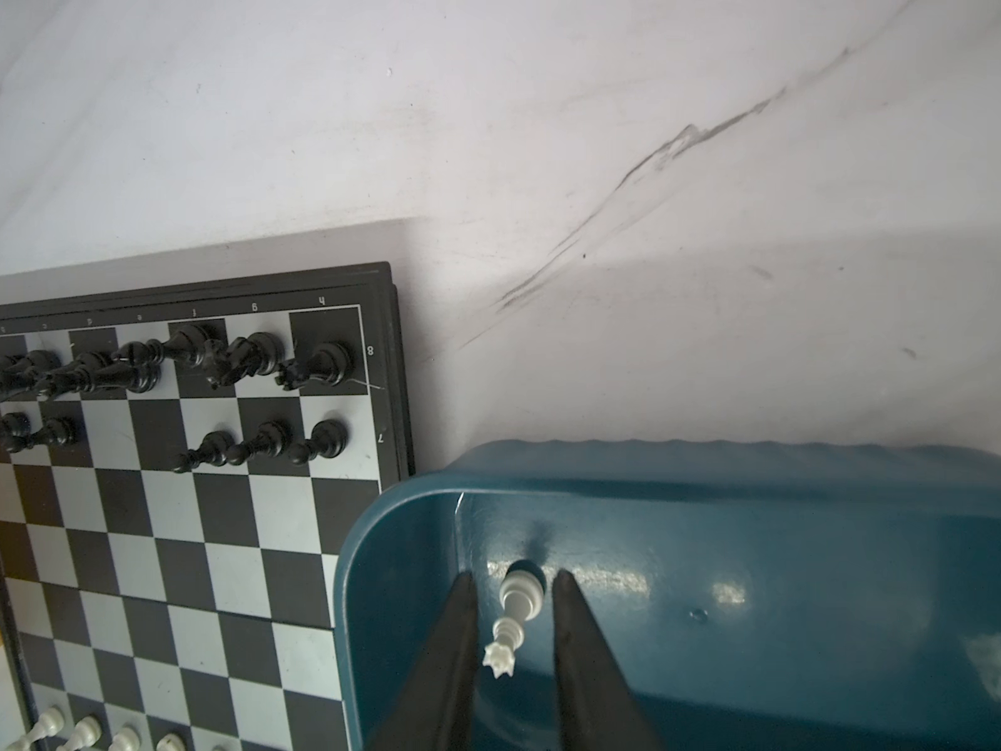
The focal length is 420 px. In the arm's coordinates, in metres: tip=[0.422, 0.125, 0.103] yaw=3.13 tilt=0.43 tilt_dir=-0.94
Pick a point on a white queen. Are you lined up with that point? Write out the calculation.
White queen: pixel (520, 595)
Spot straight below the gripper: (561, 454)
Gap right in the picture ≈ -0.015 m
Gap up in the picture ≈ -0.056 m
Picture right, in the arm's axes = (cos(yaw), sin(yaw)) = (cos(3.13), sin(3.13)) = (-1.000, 0.012)
Picture up, in the arm's axes = (-sin(yaw), cos(yaw)) = (-0.012, -1.000)
Move = gap right × picture right + gap up × picture up = -0.015 × (-1.000, 0.012) + (-0.056) × (-0.012, -1.000) = (0.016, 0.056) m
New position = tip + move = (0.422, 0.125) + (0.016, 0.056) = (0.438, 0.181) m
Distance to move = √(0.016² + 0.056²) = 0.058 m
Lined up (within 0.02 m)? 0.058 ≥ 0.02, so no
